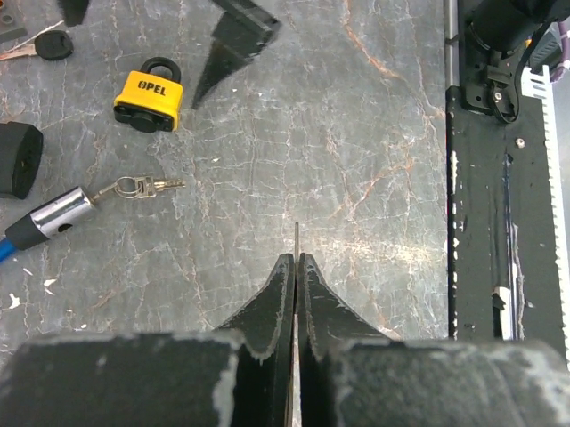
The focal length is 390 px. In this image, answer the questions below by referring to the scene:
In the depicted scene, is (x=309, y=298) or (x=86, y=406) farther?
(x=309, y=298)

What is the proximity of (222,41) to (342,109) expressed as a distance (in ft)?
0.738

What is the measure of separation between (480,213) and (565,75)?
22.3cm

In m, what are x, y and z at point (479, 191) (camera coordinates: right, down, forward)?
(0.196, -0.022, 0.378)

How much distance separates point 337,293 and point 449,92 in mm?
249

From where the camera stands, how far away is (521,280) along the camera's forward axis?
0.356 m

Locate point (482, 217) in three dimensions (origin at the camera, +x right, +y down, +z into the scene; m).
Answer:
(0.195, 0.004, 0.371)

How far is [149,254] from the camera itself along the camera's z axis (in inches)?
12.28

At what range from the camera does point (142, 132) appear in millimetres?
336

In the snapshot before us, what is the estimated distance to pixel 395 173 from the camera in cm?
36.7

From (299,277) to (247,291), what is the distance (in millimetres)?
209

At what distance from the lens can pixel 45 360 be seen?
33mm

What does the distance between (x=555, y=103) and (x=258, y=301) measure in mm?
476

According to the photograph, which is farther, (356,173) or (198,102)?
(356,173)

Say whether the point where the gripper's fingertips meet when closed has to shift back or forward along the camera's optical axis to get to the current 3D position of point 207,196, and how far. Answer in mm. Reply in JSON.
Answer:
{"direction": "forward", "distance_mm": 183}

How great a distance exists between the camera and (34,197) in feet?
1.013

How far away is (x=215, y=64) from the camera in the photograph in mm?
215

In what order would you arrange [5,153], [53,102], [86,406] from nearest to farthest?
[86,406] → [5,153] → [53,102]

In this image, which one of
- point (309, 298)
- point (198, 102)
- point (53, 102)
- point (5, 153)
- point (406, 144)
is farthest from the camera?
point (406, 144)

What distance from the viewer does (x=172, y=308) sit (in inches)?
12.00

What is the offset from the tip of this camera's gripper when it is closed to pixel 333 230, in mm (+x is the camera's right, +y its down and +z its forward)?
(39, -4, 193)

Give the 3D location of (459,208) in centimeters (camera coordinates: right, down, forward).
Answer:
(17.1, -0.5, 36.9)

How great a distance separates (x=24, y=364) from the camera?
0.109 ft

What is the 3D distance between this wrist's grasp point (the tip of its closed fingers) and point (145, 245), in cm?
20.1

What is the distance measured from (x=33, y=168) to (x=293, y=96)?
0.748 feet

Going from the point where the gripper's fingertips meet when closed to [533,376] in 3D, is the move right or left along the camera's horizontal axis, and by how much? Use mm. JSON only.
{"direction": "right", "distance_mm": 16}

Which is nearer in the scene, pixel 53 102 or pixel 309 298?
pixel 309 298
